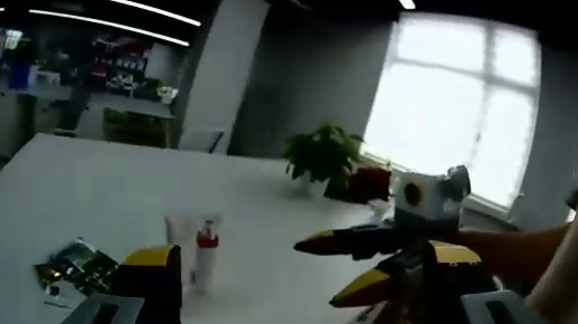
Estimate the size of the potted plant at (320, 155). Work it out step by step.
Real span: about 35.0 cm
Opposite edges: (304, 191), (335, 125)
Span in pixels = sqrt((335 - 304)^2 + (191 - 125)^2) = 73 px
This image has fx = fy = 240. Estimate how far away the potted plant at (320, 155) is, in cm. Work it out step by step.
Depth = focal length * real span / span in pixels = 240 * 35.0 / 73 = 115.1 cm
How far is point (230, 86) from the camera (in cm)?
290.7
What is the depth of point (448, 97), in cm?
188.3
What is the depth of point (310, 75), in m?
3.041
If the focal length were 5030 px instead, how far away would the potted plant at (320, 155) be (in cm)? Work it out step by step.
Depth = focal length * real span / span in pixels = 5030 * 35.0 / 73 = 2411.6 cm
